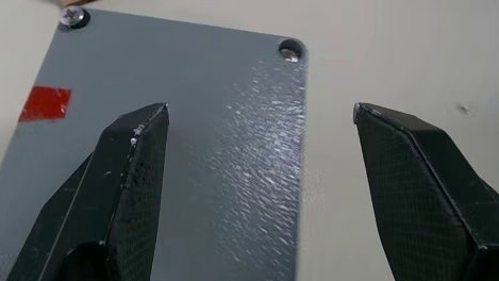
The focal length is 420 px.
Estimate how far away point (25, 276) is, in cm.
5.4
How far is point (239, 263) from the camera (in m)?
0.097
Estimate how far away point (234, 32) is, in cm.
13.3
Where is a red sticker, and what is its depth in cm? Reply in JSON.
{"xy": [46, 104], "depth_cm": 11.4}
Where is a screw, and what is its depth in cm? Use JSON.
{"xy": [75, 17], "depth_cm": 12.8}
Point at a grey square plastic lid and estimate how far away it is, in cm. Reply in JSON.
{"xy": [230, 84], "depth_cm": 12.3}
